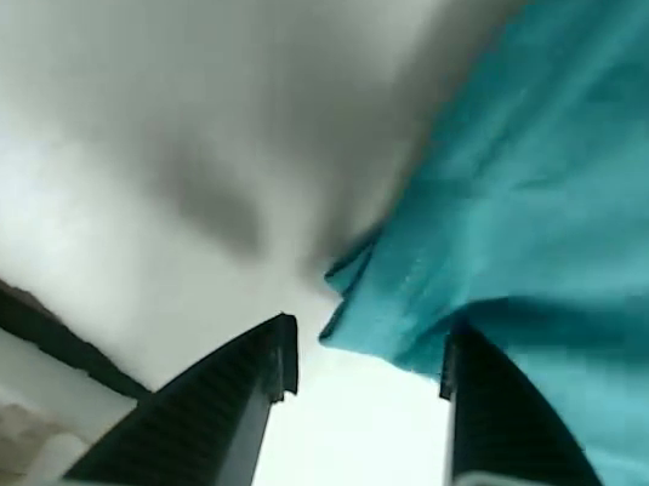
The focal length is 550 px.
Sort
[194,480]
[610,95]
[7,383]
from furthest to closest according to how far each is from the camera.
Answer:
[7,383], [610,95], [194,480]

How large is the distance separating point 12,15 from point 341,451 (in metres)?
0.14

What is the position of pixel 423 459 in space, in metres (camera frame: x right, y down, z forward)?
(0.030, 0.065, 0.161)

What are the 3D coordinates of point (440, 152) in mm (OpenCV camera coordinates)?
(25, -19, 116)

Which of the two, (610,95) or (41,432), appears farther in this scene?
(41,432)

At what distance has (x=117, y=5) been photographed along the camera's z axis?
0.11m

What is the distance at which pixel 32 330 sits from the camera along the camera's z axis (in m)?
0.15

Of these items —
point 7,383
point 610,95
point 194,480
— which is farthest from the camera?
point 7,383

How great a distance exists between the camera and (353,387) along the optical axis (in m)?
0.15

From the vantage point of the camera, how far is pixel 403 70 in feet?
0.36

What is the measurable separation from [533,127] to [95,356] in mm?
128

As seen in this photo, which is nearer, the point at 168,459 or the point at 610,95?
the point at 168,459

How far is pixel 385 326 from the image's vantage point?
13.5 centimetres

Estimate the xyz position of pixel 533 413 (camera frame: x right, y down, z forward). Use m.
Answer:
(0.037, 0.030, 0.096)

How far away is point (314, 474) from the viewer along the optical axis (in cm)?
16.9

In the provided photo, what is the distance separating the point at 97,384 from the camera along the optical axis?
6.12 inches

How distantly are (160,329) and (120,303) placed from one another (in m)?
0.01

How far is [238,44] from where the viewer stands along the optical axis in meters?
0.11

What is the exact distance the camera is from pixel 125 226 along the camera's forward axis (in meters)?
0.13

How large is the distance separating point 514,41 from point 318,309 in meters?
0.07

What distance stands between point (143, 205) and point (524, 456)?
97 mm

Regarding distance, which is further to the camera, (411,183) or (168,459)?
(411,183)
